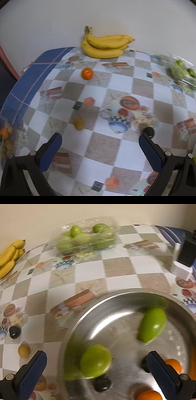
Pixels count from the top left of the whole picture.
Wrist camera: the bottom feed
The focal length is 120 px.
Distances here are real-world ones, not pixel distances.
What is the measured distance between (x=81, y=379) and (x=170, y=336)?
161mm

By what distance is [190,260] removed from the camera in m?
0.180

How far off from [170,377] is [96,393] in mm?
131

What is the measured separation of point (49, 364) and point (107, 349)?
0.110 m

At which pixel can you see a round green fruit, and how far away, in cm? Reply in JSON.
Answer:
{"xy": [96, 361], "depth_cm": 13.8}

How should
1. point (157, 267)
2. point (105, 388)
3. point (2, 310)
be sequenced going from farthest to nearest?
point (2, 310) > point (157, 267) > point (105, 388)

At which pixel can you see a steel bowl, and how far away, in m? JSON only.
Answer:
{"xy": [135, 293], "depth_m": 0.180}

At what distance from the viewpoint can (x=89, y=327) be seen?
182mm

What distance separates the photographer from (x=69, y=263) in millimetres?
289

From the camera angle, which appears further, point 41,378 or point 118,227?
point 118,227

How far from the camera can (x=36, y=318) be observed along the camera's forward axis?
22.4cm

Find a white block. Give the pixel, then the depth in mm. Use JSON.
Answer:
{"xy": [181, 270], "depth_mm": 205}

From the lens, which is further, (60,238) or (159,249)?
(60,238)

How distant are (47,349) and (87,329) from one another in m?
0.088

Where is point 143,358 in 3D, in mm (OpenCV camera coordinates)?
(70, 85, 156)

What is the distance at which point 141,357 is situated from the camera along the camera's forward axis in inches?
6.20

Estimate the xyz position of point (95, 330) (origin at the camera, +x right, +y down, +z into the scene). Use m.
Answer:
(-0.004, 0.045, 0.187)

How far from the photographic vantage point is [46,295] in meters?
0.250

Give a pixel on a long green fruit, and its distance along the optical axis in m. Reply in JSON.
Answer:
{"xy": [151, 324], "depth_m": 0.153}

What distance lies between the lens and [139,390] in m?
0.131

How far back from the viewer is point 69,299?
0.232 metres
